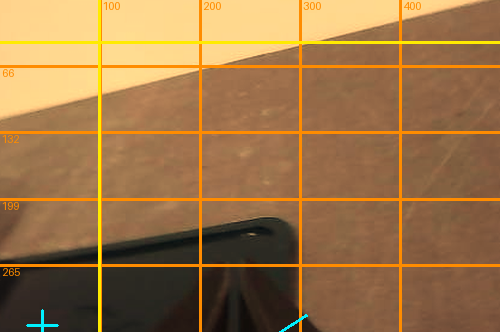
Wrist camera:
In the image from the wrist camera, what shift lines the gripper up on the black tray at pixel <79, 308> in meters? left by 0.101 m, down by 0.160 m
